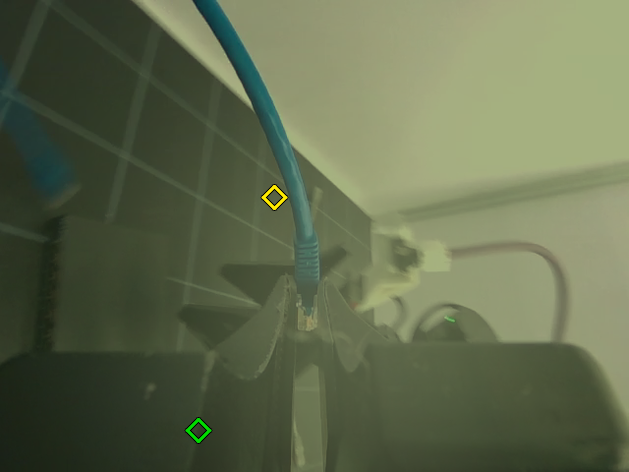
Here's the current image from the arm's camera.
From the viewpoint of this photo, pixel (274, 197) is 623 millimetres away.
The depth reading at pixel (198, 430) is 30 millimetres.
